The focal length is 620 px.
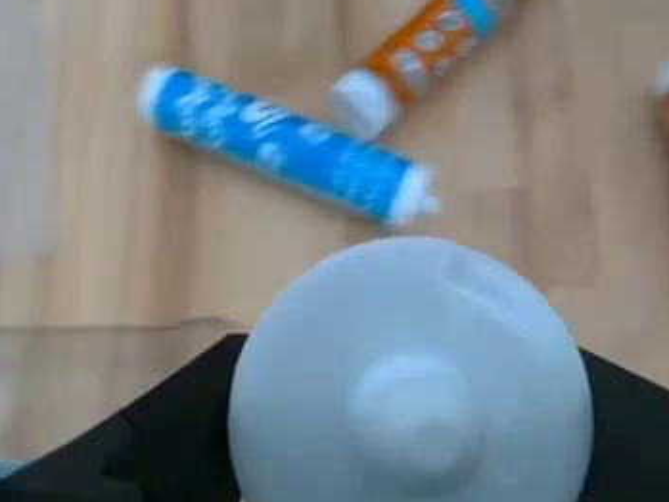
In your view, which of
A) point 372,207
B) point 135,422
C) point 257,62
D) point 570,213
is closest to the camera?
point 135,422

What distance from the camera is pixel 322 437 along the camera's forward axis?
7.7cm

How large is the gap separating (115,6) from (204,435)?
0.536m

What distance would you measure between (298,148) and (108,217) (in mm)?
156

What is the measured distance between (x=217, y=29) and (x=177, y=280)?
218mm

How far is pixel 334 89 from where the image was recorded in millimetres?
451

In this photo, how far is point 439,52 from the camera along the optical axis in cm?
46.0

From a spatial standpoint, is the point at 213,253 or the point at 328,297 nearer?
the point at 328,297

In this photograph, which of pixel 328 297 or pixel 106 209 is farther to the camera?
pixel 106 209

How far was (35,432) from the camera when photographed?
0.419 metres

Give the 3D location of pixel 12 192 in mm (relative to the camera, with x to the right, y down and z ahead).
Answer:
(-246, -45, 473)

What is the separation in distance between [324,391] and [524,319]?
0.028m

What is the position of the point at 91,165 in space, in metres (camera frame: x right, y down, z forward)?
(-0.189, -0.066, 0.481)

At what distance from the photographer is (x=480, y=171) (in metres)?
0.476

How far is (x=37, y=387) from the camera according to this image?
428mm

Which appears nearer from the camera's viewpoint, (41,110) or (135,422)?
(135,422)

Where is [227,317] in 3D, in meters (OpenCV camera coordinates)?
(-0.076, 0.047, 0.443)

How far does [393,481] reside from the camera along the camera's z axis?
0.245ft

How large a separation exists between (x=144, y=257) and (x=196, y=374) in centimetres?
39.0

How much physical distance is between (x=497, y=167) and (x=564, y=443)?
0.419m

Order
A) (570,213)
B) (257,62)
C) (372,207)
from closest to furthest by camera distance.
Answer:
1. (372,207)
2. (570,213)
3. (257,62)

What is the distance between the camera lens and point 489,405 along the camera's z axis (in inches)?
3.00

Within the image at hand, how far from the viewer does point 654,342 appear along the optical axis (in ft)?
1.424
